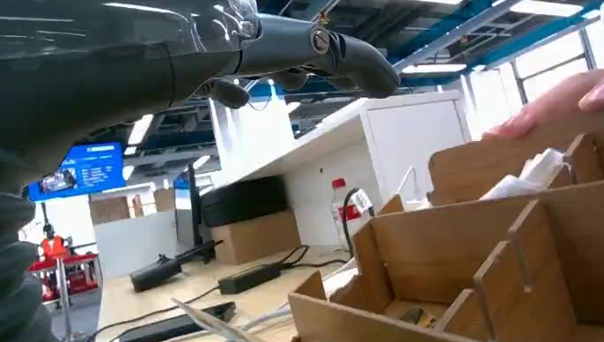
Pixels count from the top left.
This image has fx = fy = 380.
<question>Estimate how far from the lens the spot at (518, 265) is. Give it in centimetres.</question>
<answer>13.5 centimetres from the camera.</answer>
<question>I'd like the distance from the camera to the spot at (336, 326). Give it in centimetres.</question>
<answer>It's about 15.3 centimetres away.</answer>
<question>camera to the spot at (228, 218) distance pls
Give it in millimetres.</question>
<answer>Estimated at 1063 millimetres.</answer>
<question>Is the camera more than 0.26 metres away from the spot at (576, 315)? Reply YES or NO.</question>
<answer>NO.</answer>
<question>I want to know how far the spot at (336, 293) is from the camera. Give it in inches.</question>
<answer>8.9 inches or so.</answer>
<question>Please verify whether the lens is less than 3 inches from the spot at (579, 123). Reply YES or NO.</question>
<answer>NO.</answer>
